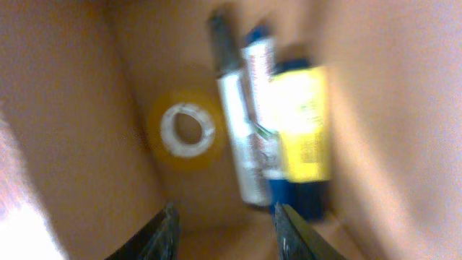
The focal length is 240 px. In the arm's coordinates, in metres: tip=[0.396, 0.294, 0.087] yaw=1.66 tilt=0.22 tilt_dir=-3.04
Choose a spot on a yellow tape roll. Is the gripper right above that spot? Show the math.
Yellow tape roll: at (185, 156)
Where the gripper would land: (229, 151)
Gap right in the image: about -0.032 m
Gap up in the image: about -0.001 m
Image right, in the arm's axes = (cos(yaw), sin(yaw)) = (cos(1.66), sin(1.66)) = (-0.089, 0.996)
Image up, in the arm's axes = (-sin(yaw), cos(yaw)) = (-0.996, -0.089)
Move = gap right * image right + gap up * image up = -0.032 * (-0.089, 0.996) + (-0.001) * (-0.996, -0.089) = (0.004, -0.032) m
Target = tip + move = (0.396, 0.294) + (0.004, -0.032) = (0.400, 0.262) m
Distance to move = sqrt(0.004^2 + (-0.032)^2) = 0.032 m
Lined up (within 0.02 m)? 0.032 >= 0.02, so no
